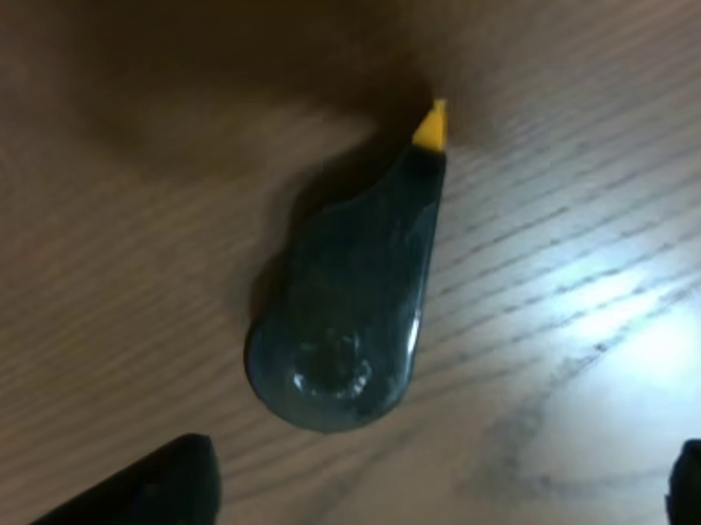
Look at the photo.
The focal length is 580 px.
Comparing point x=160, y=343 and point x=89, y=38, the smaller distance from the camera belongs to point x=89, y=38.
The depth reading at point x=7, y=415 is 19.9 cm.
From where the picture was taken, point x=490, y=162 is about 15.1 cm away.
